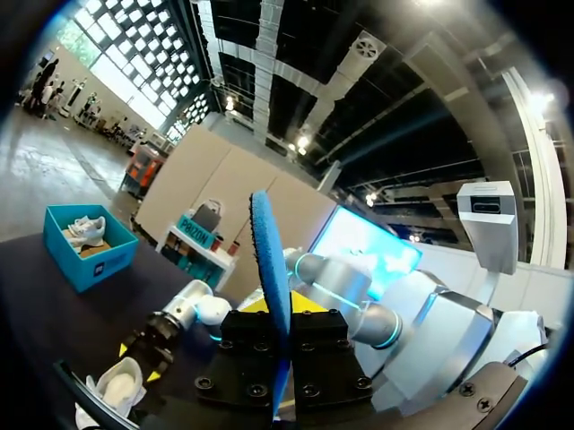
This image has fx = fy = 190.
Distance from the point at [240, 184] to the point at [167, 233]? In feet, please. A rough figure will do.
4 feet
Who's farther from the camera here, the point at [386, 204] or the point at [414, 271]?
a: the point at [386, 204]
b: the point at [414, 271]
a
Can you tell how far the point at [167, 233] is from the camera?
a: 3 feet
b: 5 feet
b
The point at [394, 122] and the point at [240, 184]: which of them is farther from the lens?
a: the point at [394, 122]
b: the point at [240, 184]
a
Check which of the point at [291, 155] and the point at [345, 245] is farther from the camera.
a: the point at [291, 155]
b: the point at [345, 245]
a
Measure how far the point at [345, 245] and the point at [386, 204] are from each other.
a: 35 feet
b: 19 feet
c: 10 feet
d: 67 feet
b
